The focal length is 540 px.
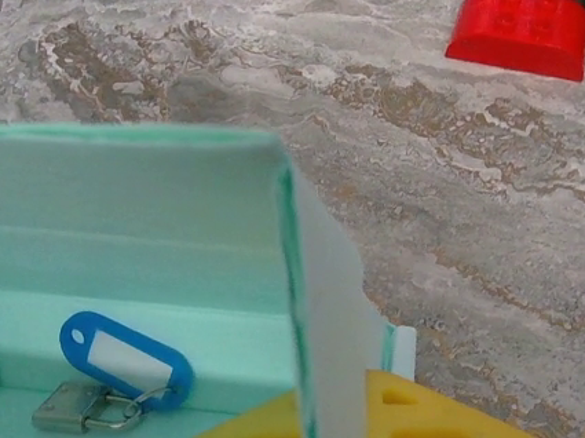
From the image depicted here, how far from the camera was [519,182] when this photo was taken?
214mm

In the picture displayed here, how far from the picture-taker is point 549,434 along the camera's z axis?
17.1 cm

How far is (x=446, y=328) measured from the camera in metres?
0.19

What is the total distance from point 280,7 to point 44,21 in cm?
13.0

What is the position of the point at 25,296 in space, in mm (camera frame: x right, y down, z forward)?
(-94, 27, 202)

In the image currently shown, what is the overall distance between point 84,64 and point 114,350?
0.16 m

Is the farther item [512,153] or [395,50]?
[395,50]

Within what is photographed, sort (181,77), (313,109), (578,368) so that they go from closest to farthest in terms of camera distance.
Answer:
(578,368), (313,109), (181,77)

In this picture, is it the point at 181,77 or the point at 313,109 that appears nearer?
the point at 313,109

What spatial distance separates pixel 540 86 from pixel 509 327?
11.4 centimetres

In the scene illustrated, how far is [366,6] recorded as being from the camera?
272 millimetres

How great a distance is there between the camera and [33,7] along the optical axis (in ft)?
1.01

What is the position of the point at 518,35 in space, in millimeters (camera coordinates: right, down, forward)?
(99, -81, 224)

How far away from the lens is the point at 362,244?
0.696 feet

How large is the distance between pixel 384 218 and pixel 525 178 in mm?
61

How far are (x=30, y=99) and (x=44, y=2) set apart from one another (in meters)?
0.07

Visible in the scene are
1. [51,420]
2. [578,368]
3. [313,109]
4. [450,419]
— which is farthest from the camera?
[313,109]

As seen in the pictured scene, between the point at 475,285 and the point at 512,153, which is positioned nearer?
the point at 475,285

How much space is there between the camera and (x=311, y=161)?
23.4 cm

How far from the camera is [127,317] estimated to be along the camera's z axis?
19.5cm

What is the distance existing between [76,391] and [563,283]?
0.605ft

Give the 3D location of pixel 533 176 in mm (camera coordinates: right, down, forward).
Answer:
(100, -17, 213)

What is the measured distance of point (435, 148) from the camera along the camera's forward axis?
227 mm
